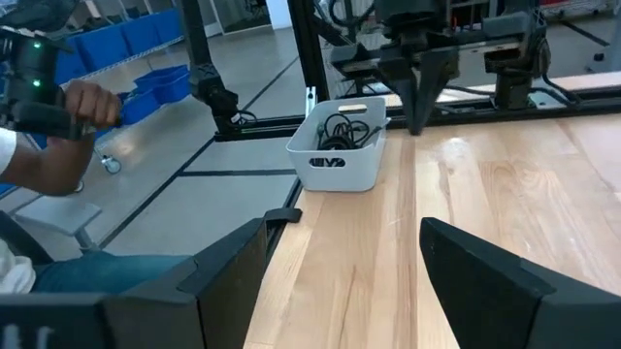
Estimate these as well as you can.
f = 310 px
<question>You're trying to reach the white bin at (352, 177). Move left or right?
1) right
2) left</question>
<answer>1)</answer>
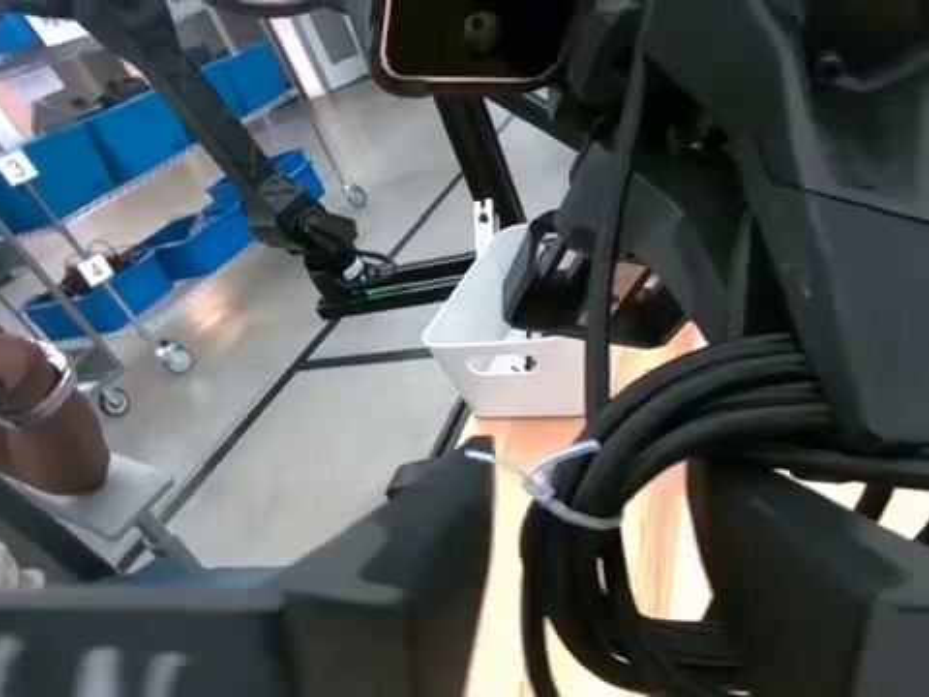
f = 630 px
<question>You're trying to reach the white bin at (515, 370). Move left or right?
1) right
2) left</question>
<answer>2)</answer>
